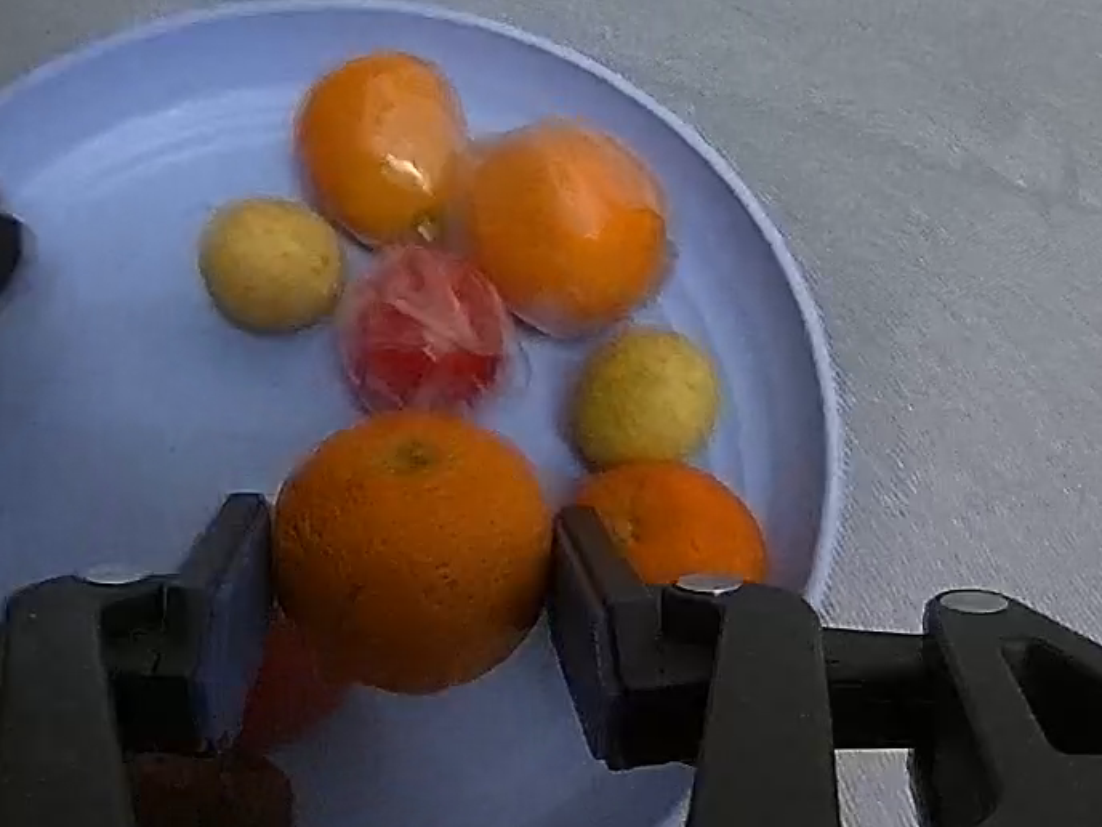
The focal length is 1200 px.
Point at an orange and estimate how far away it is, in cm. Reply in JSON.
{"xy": [409, 536], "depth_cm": 12.8}
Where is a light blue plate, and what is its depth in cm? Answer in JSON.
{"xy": [71, 428], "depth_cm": 22.9}
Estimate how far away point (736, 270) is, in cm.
21.8
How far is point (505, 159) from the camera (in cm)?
22.6
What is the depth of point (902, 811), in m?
0.170
